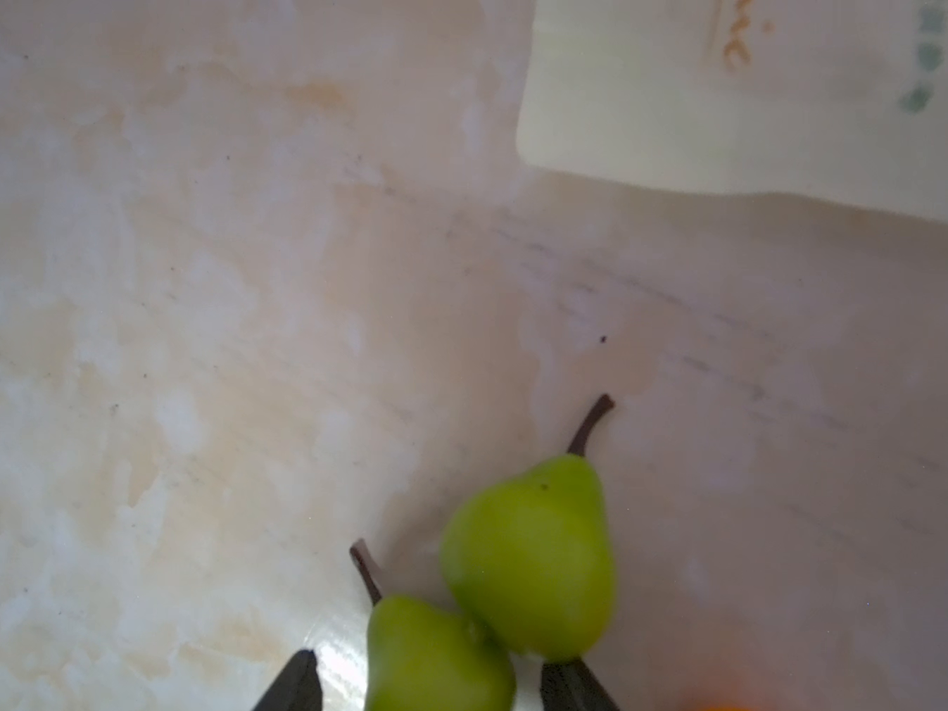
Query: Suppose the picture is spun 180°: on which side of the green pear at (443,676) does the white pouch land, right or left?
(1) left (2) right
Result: 1
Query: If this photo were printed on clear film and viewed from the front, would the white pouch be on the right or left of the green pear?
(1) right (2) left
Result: 1
